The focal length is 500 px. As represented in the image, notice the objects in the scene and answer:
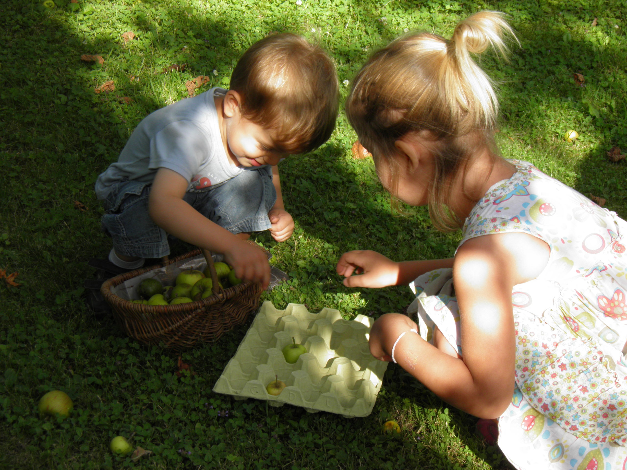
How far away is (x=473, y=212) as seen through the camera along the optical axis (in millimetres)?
1810

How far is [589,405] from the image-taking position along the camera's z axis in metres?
1.77

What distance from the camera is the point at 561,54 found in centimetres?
487

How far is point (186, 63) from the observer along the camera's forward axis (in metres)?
4.22

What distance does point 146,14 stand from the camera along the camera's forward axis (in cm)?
457

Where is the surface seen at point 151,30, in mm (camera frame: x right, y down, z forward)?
(-1447, -1828, 4438)

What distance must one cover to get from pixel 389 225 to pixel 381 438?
1.53m

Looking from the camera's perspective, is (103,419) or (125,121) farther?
(125,121)

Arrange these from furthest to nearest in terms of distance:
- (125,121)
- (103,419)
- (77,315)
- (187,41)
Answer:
(187,41) > (125,121) > (77,315) > (103,419)

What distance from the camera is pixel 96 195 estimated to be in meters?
2.84

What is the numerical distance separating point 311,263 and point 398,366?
847mm

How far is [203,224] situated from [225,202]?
29.0 inches

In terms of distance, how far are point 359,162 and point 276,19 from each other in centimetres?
203

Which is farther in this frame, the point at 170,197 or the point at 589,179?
the point at 589,179

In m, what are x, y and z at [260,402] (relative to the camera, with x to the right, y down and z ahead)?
(-0.23, 0.75, 2.21)

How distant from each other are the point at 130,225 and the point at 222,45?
259cm

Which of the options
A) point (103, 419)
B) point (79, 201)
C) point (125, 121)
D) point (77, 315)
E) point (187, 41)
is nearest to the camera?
point (103, 419)

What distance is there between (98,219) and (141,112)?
1107 millimetres

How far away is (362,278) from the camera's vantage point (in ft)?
7.52

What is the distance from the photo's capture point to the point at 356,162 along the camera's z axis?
379 cm

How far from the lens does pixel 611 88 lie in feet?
15.1

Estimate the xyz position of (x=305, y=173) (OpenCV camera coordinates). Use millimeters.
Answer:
(-58, -452, 3629)

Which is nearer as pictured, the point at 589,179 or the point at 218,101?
the point at 218,101
